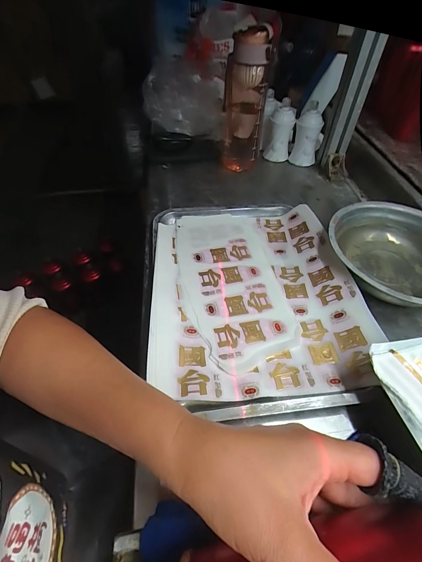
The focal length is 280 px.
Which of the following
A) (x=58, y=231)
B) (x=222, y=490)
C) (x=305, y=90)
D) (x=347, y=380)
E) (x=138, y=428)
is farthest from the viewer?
(x=58, y=231)

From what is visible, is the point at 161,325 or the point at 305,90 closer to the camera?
the point at 161,325

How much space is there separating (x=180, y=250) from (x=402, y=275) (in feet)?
1.095

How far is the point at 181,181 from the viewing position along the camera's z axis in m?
0.597

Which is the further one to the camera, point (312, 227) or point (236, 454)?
point (312, 227)

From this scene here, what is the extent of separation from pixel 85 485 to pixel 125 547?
79 millimetres

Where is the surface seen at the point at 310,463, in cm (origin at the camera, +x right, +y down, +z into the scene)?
(5.4, 9.9, 15.4)

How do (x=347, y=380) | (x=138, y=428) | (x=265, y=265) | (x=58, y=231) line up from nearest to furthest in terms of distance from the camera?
(x=138, y=428)
(x=347, y=380)
(x=265, y=265)
(x=58, y=231)

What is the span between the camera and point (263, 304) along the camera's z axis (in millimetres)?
386

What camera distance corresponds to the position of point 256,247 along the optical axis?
453mm

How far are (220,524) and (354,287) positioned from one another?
318 mm

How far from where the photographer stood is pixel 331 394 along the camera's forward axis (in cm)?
30.0

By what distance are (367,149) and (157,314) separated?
56.4cm

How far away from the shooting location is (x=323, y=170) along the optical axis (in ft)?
2.065

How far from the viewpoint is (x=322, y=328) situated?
0.360m

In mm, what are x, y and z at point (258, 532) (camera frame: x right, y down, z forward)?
(22, 116, 130)

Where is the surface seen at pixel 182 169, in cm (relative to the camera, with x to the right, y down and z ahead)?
(-6.2, -24.5, 62.0)

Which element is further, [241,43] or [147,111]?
[147,111]

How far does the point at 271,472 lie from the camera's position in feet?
0.488

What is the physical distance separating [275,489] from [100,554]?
0.648 feet

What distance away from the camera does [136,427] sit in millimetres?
174

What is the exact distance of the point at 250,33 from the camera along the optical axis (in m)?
0.447

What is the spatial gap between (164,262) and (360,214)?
12.74 inches
